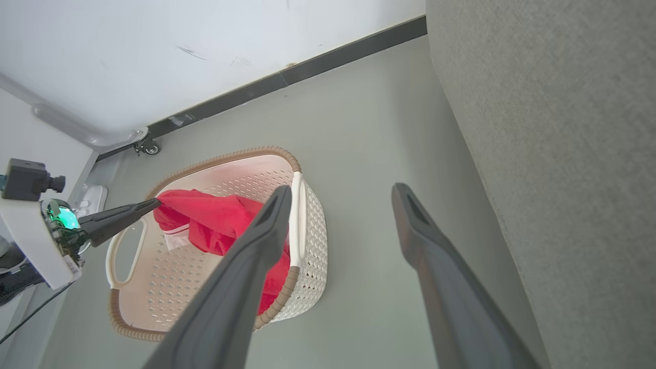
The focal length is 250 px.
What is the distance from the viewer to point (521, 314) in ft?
1.019

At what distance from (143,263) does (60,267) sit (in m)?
0.158

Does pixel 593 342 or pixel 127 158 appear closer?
pixel 593 342

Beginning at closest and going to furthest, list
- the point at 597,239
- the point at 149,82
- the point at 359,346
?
the point at 597,239 < the point at 359,346 < the point at 149,82

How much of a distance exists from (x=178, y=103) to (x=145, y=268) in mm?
425

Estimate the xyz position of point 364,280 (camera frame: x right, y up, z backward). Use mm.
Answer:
(55, -157, -405)

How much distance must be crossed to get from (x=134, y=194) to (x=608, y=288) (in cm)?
85.5

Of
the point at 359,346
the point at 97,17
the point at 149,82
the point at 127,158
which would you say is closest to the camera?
the point at 359,346

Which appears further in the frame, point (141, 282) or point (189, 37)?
point (189, 37)

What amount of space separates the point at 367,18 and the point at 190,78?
1.388ft

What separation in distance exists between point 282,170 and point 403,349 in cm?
30.4

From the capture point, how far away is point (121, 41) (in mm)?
493

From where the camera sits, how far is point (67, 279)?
9.60 inches

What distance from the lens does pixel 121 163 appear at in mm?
732

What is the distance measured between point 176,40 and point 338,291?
23.02 inches

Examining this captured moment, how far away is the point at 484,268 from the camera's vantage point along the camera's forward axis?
0.351 m

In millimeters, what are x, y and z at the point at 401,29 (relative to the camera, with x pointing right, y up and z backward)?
(159, 342, -562)

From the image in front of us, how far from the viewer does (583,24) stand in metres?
0.102

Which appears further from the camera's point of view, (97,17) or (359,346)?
(97,17)

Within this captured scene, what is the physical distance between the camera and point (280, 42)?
1.790ft

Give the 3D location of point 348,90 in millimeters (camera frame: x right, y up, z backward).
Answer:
(44, 217, -598)

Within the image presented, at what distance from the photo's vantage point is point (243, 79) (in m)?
0.605

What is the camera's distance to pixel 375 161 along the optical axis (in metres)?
0.502
